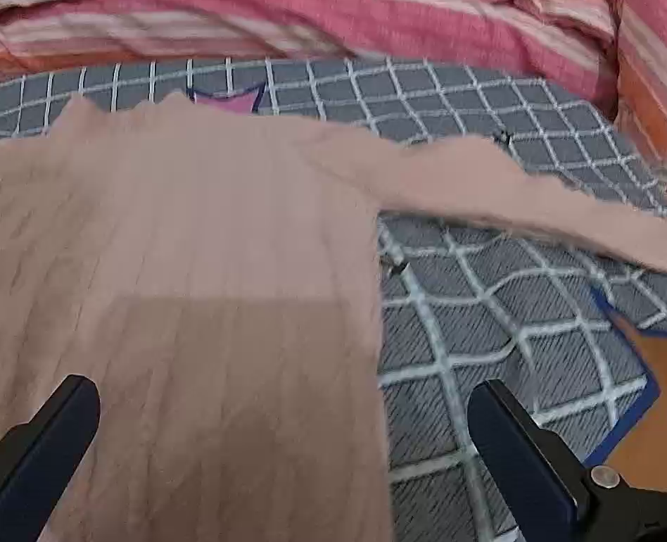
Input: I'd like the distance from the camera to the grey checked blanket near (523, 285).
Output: Approx. 21 centimetres
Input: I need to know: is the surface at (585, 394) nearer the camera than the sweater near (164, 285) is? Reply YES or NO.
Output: YES
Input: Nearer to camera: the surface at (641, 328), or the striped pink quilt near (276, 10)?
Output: The surface at (641, 328)
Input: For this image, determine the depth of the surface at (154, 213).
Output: Approx. 24 centimetres
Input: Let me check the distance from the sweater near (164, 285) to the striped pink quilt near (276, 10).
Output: Approx. 37 centimetres
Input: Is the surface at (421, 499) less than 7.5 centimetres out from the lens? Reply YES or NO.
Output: NO
